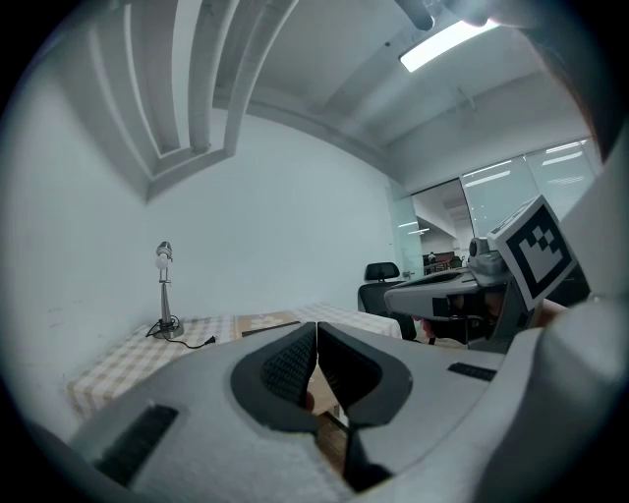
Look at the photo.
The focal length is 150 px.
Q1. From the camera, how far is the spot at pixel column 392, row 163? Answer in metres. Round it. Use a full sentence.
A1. The spot at pixel column 392, row 163 lies at roughly 2.43 m from the camera.

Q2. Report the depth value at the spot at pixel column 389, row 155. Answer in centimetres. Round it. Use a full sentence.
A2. The z-distance from the camera to the spot at pixel column 389, row 155 is 244 cm.

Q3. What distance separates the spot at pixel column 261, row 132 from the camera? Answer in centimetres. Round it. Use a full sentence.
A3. Looking through the camera, the spot at pixel column 261, row 132 is about 105 cm away.

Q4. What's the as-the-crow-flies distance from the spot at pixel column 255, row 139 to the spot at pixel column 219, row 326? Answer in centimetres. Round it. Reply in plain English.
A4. Straight-line distance, the spot at pixel column 255, row 139 to the spot at pixel column 219, row 326: 136 cm.

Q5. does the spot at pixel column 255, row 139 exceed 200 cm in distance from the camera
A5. No.

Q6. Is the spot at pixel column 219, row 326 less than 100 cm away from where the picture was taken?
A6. Yes.

